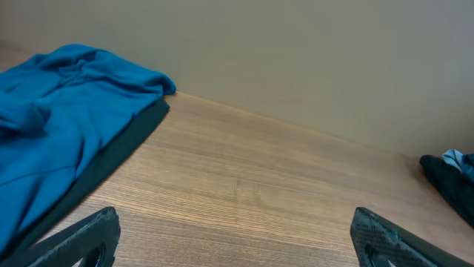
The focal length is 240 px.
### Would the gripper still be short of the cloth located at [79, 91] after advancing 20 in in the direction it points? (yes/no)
No

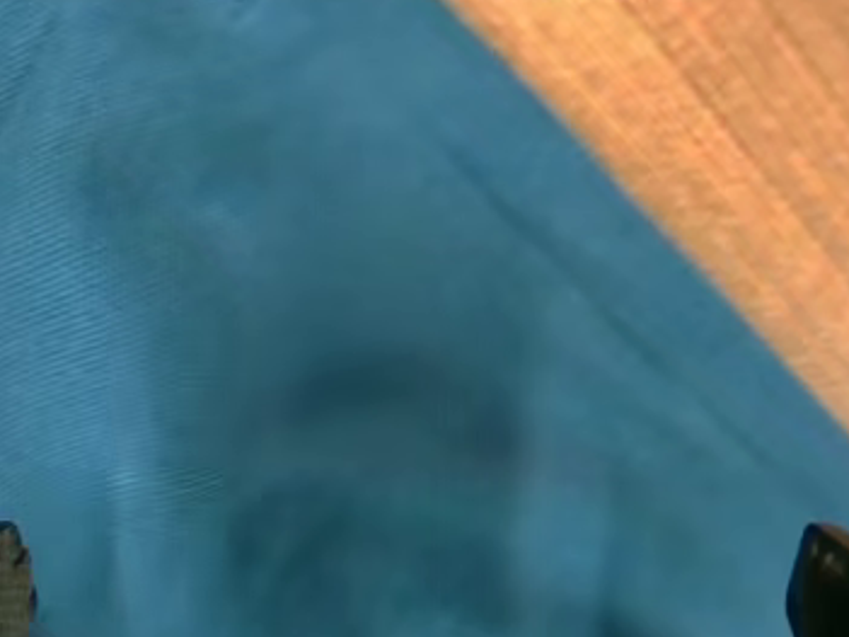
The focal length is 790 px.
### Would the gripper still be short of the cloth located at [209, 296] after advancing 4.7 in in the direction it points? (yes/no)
No

